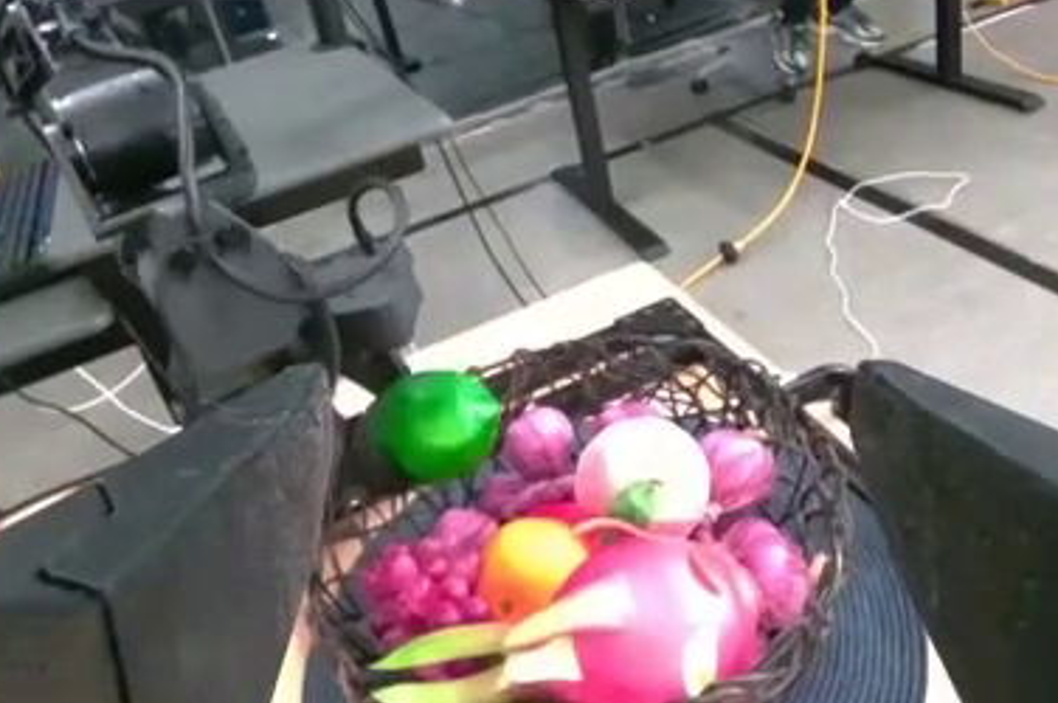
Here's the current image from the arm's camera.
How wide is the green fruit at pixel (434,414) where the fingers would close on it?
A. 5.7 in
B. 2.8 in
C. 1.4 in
B.
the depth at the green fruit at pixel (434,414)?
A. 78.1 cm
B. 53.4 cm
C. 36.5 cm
B.
